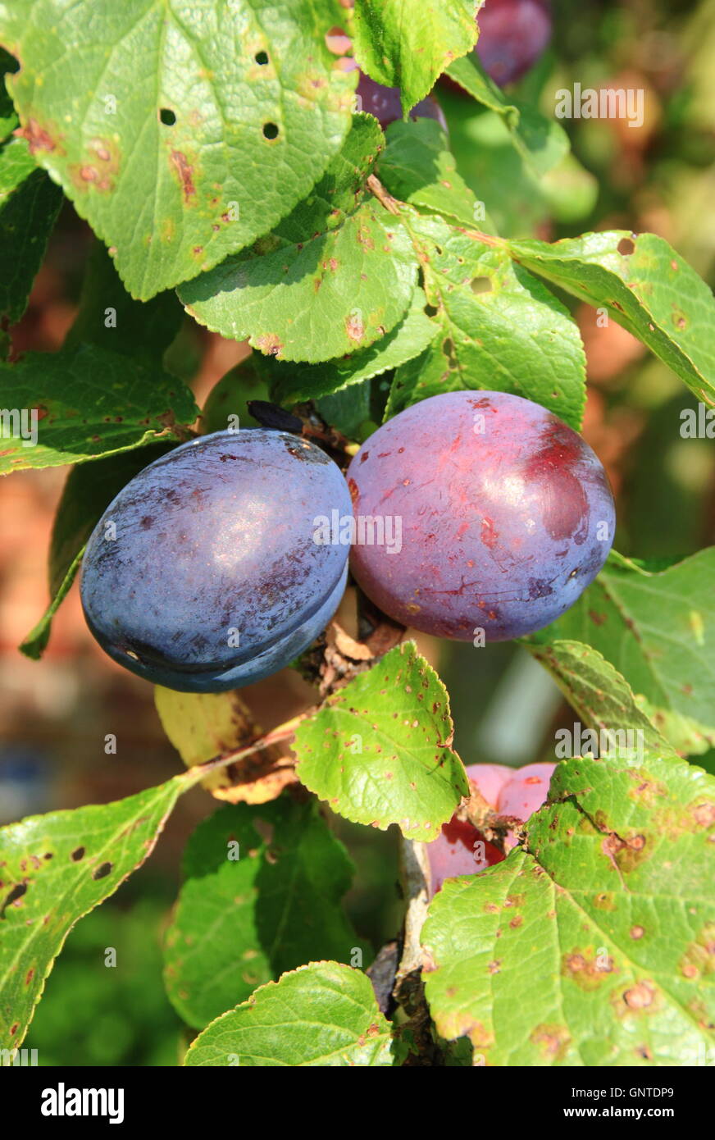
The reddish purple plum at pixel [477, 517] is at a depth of 8.7 inches.
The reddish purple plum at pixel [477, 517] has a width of 1.6 inches.
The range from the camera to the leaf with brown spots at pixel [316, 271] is 8.6 inches.
